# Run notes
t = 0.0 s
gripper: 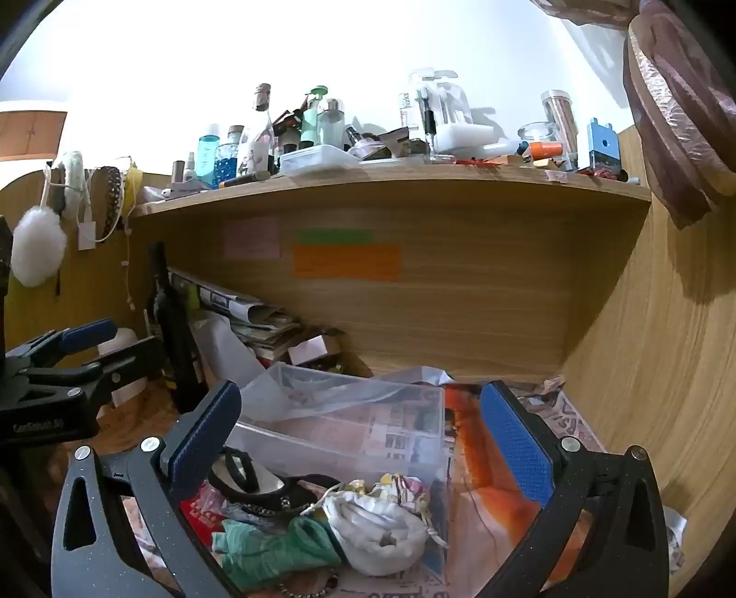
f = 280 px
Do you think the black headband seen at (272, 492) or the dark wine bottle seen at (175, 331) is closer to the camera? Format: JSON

{"result": "black headband"}

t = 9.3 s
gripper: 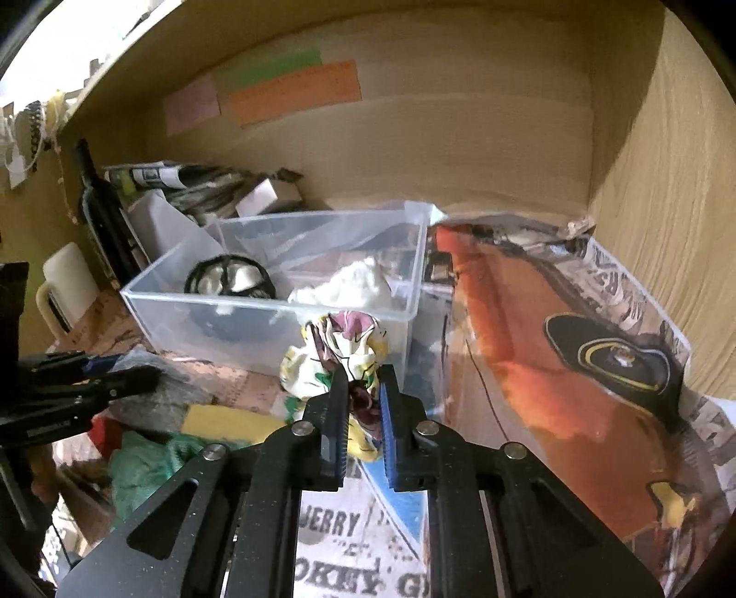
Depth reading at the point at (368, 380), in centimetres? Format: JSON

{"result_cm": 11.3}

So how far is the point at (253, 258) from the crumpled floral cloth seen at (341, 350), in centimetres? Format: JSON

{"result_cm": 27.0}

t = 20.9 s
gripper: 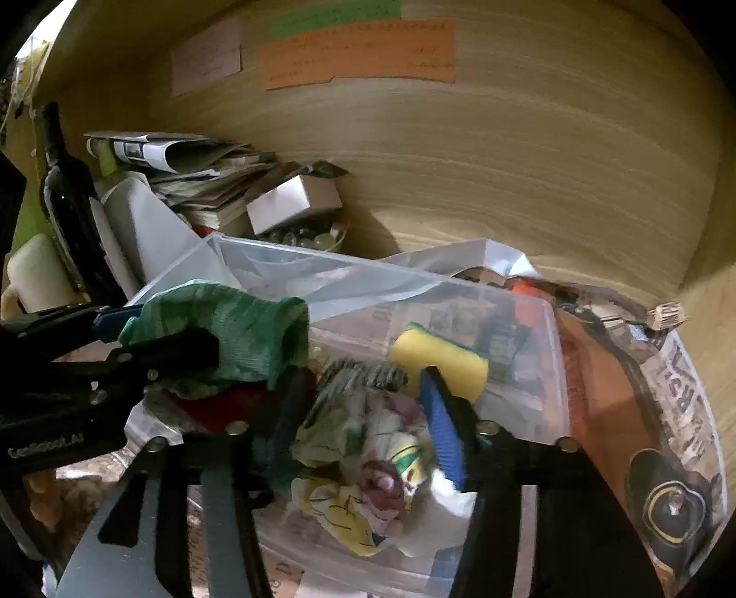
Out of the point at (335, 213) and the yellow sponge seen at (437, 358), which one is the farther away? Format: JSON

{"result": "point at (335, 213)"}

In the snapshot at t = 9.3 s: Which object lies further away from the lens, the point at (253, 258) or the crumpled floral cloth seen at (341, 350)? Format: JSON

{"result": "point at (253, 258)"}

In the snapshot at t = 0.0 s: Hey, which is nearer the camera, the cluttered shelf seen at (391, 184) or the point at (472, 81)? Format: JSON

{"result": "cluttered shelf seen at (391, 184)"}

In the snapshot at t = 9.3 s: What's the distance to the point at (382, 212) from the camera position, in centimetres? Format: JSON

{"result_cm": 26.4}

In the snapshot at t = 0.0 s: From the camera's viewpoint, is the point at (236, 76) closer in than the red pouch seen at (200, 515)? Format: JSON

{"result": false}

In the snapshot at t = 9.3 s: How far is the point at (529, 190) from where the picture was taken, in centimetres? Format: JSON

{"result_cm": 31.4}

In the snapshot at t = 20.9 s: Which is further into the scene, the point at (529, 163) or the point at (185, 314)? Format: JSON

{"result": "point at (529, 163)"}

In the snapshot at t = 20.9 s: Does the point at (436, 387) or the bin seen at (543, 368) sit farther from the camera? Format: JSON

{"result": "bin seen at (543, 368)"}

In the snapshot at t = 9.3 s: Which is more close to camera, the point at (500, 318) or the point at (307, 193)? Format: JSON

{"result": "point at (500, 318)"}

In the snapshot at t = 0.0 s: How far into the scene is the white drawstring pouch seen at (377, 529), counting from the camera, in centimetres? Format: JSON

{"result_cm": 17.0}

